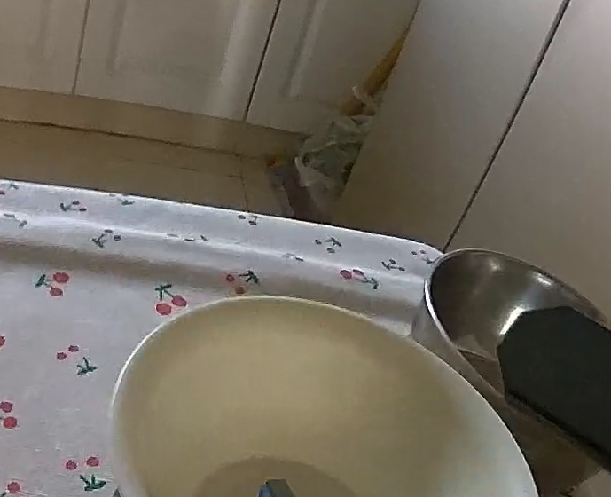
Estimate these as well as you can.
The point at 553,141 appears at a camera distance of 63 centimeters.
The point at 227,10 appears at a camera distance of 127 centimeters.
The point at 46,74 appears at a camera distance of 126 centimeters.
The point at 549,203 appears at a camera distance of 63 centimeters.
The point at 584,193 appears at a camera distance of 58 centimeters.
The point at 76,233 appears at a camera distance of 25 centimeters.
